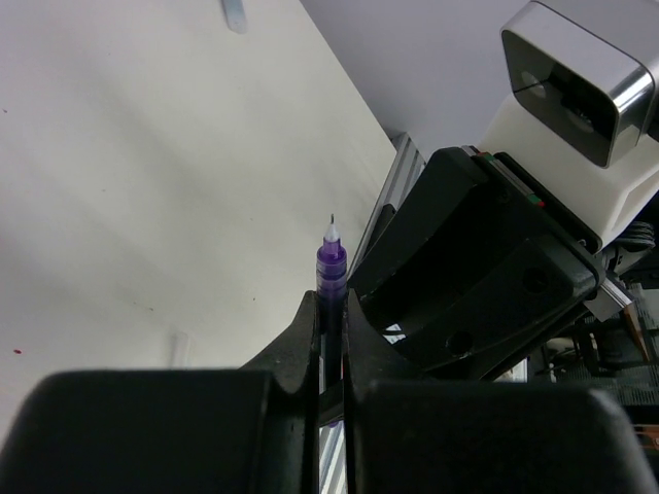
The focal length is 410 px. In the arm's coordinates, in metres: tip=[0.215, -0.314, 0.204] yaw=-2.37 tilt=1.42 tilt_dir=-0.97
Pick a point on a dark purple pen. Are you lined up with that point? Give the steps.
Dark purple pen: pixel (331, 257)
Where the gripper would land if lowered straight down: (115, 365)
Gap right in the image: about -0.025 m (measured in the arm's xy plane; from this camera angle, the point appears right of the landing spot)
Gap up in the image: about 0.002 m
Image right, in the arm's axes = (cos(yaw), sin(yaw)) = (cos(-2.37), sin(-2.37)) = (-0.717, -0.697)
Image up, in the arm's axes = (-sin(yaw), cos(yaw)) = (0.697, -0.717)
Move = gap right * image right + gap up * image up = -0.025 * (-0.717, -0.697) + 0.002 * (0.697, -0.717) = (0.019, 0.016) m
Goal = tip + move = (0.215, -0.314) + (0.019, 0.016) = (0.234, -0.298) m
Distance to move = sqrt(0.019^2 + 0.016^2) = 0.025 m
Lined up (within 0.02 m)? 0.025 >= 0.02, so no
